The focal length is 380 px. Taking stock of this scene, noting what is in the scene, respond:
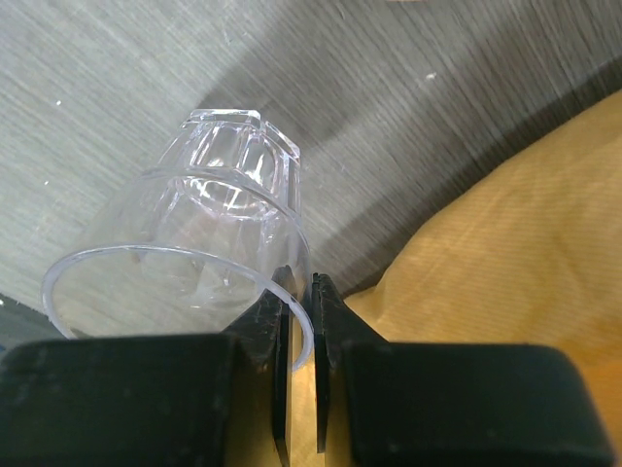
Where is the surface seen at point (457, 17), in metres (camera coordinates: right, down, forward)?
(0.061, -0.090, 0.158)

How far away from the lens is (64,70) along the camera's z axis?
16.8 cm

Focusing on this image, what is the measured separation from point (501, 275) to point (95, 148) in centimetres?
20.3

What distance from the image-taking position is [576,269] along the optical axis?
0.136m

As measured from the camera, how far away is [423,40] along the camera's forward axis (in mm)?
163

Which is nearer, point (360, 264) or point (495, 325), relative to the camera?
point (495, 325)

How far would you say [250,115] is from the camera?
180mm

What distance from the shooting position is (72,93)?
17.5cm

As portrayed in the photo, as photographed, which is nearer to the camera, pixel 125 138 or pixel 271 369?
pixel 271 369

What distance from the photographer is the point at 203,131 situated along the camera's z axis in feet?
0.482

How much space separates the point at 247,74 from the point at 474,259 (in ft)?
0.435

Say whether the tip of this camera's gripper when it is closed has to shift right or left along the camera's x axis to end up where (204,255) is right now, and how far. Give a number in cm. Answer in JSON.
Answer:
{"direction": "left", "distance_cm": 2.6}

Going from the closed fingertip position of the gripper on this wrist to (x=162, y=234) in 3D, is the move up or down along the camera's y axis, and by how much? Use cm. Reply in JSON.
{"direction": "up", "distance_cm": 1.7}

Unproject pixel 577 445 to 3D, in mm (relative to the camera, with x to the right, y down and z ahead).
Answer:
(20, 16, 29)

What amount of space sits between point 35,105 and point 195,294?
11.9cm

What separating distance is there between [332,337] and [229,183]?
0.069 metres

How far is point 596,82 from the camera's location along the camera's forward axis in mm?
175

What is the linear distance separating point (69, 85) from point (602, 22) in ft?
0.772

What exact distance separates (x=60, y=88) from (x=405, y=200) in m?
0.180

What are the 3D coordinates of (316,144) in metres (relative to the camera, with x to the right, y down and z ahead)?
(0.002, -0.045, 0.193)

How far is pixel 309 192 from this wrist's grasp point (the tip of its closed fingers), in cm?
7.3

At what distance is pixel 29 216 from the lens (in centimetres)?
21.7

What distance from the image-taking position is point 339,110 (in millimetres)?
182

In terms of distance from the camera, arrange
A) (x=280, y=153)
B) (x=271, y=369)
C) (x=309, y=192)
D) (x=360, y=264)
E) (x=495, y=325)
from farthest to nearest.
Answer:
(x=360, y=264)
(x=309, y=192)
(x=280, y=153)
(x=495, y=325)
(x=271, y=369)

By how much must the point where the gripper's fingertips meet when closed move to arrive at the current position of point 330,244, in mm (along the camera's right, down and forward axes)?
(14, -11, 85)

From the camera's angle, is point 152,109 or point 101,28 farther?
point 152,109

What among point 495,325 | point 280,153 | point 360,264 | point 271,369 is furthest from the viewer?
point 360,264
